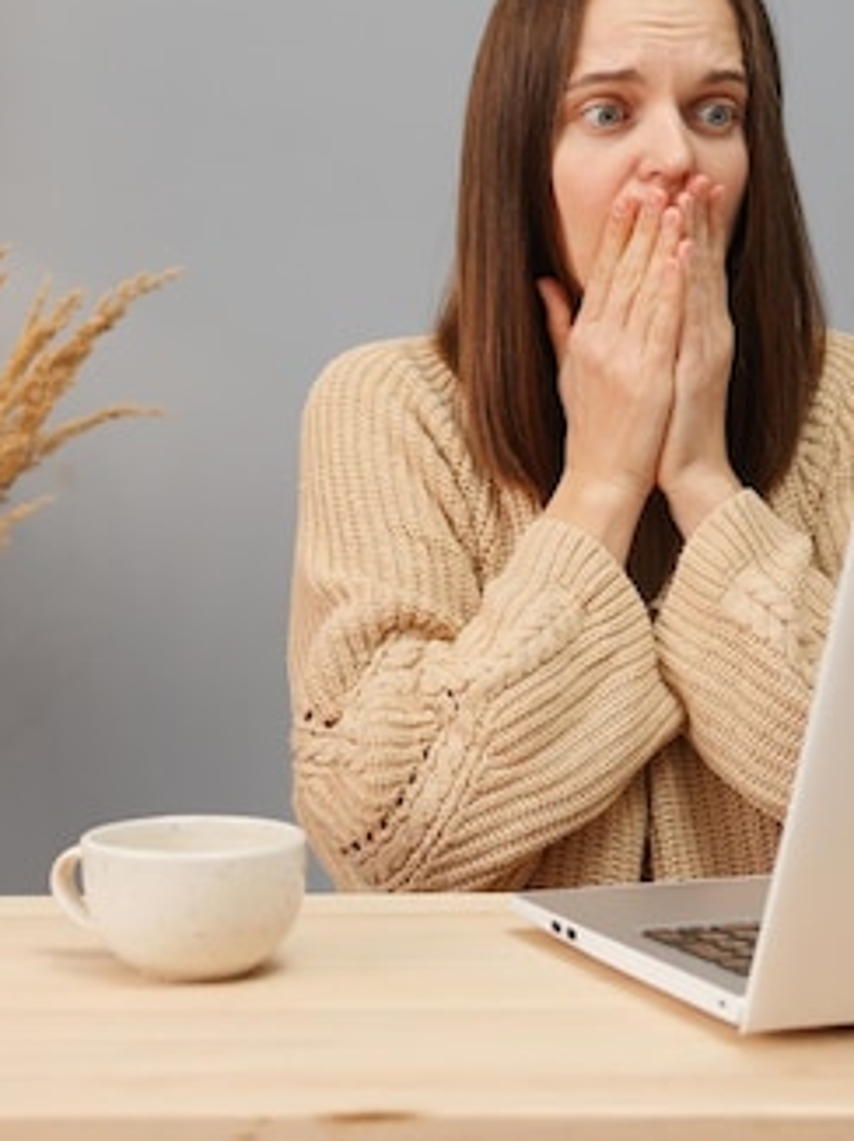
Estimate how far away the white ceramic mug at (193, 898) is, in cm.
94.0
